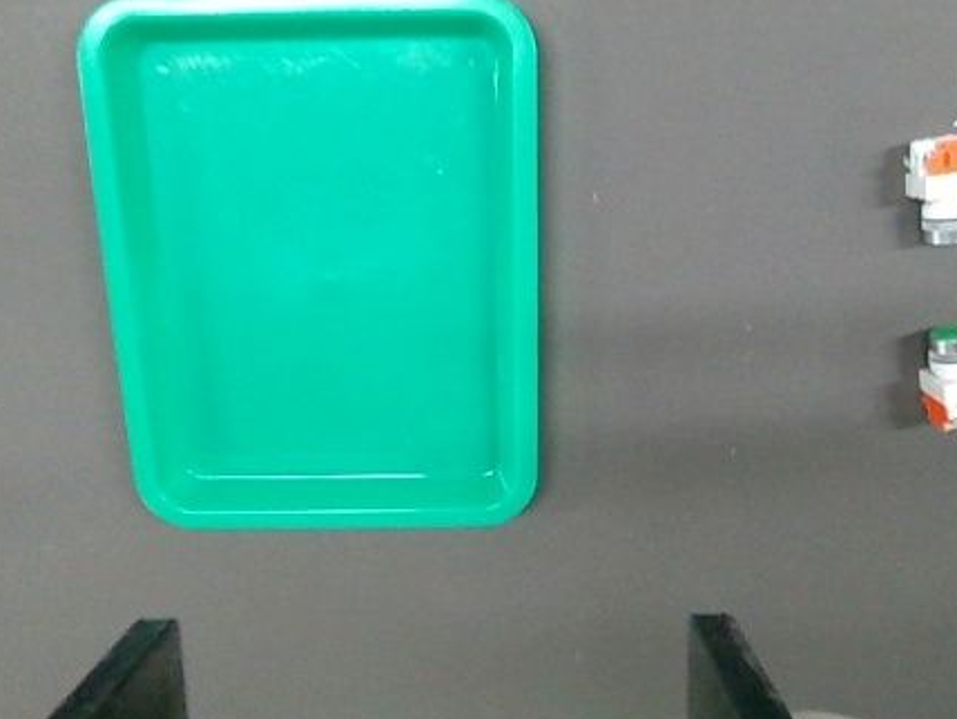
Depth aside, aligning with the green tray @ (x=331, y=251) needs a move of 9 centimeters to the left and 9 centimeters up.
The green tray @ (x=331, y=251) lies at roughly 55 centimeters from the camera.
